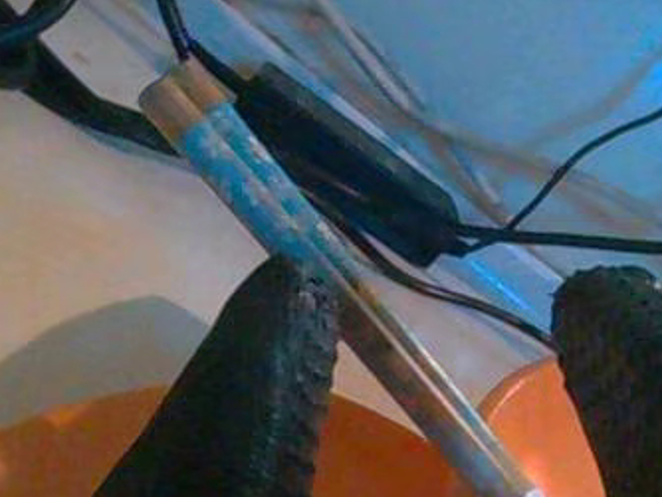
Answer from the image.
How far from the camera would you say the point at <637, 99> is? About 423 mm
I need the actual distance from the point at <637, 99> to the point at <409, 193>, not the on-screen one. About 135 mm
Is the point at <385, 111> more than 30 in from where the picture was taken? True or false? False
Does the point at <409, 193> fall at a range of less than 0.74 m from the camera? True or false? True
